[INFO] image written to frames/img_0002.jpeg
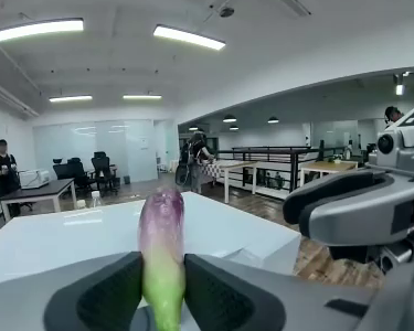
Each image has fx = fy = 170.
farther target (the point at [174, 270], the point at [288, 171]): the point at [288, 171]
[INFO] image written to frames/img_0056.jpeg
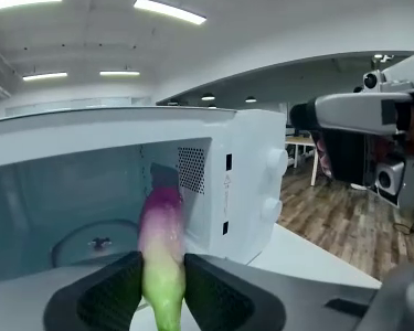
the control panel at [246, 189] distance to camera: 0.8 feet
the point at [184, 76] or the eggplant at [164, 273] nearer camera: the eggplant at [164, 273]
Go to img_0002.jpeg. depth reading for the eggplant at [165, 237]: 0.4 feet
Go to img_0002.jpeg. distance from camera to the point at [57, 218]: 0.7 feet
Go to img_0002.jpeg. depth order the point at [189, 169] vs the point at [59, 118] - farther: the point at [59, 118]
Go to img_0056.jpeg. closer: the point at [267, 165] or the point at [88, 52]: the point at [267, 165]
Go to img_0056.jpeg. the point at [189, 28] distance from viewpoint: 12.0 feet
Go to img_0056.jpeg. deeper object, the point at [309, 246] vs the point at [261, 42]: the point at [261, 42]
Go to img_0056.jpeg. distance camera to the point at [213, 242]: 0.8 feet
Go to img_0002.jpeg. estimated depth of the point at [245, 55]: 11.6 feet
